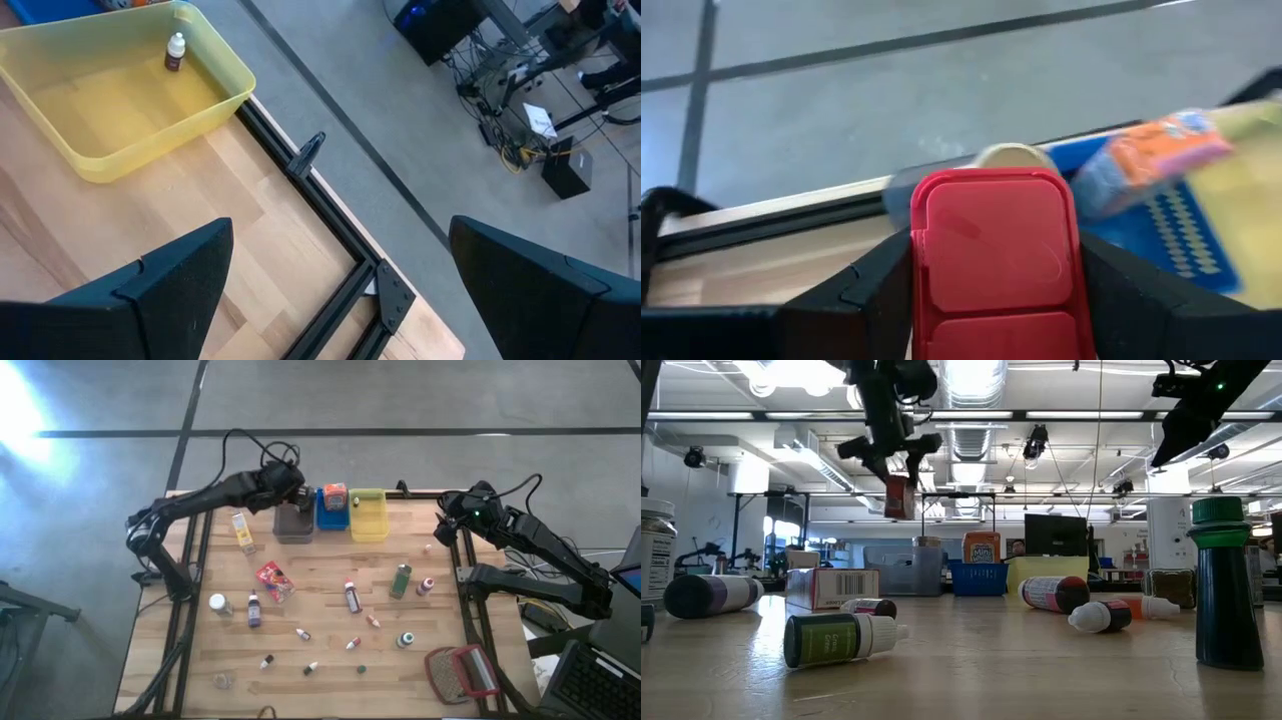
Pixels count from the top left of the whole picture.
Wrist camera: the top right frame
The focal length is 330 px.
Does the red flip lid near <994, 254> appear deeper in the image than the point at <856, 31>? Reply YES or NO.

NO.

please estimate depth for the point at <787, 233>
Use centimeters.

Around 31.2 centimetres.

Compared with the point at <1127, 290>, is the point at <681, 23> farther from the camera? Reply YES or NO.

YES.

So how far away from us is the point at <954, 112> in this picture? Use centimeters.

Roughly 141.3 centimetres from the viewpoint.

Which has the larger depth value, the point at <953, 253> or the point at <928, 100>?

Farther: the point at <928, 100>

